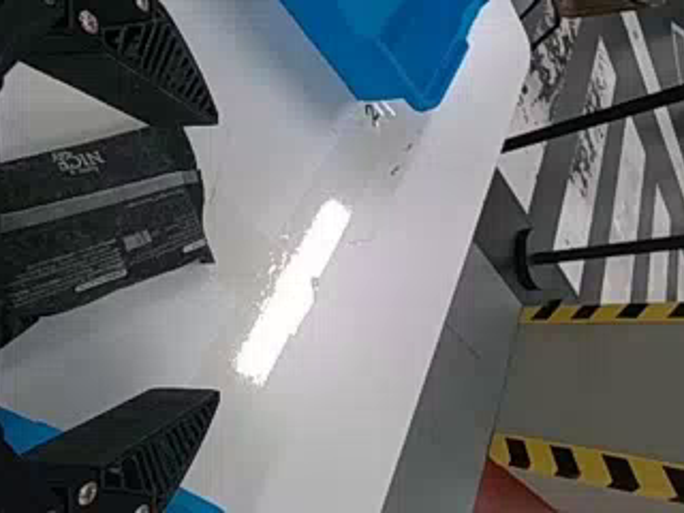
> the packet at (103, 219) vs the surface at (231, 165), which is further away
surface at (231, 165)
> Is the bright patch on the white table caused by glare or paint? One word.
Glare
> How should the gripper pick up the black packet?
Close the jaws gently across its narrower width so the soft packaging isn't crushed or torn.
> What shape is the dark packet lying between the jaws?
It's a flattish, roughly rectangular pouch.
